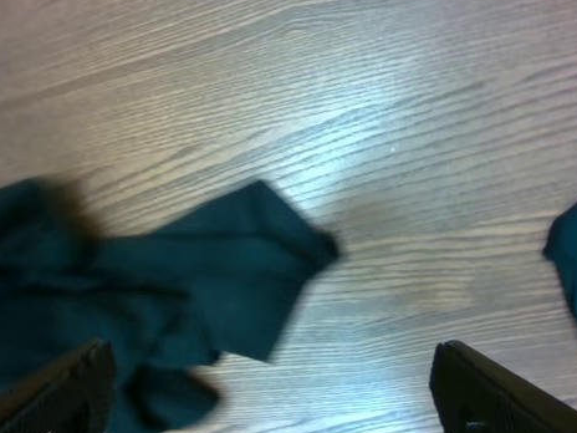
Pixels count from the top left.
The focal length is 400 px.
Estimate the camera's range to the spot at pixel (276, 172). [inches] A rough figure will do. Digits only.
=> 15
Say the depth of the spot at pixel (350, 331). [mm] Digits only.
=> 382
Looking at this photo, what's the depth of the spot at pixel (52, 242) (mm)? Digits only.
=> 398
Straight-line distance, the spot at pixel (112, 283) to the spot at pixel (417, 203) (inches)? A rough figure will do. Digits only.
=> 12
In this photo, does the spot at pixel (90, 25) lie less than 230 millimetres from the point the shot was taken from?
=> No.
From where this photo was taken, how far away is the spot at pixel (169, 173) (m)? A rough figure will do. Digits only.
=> 0.39
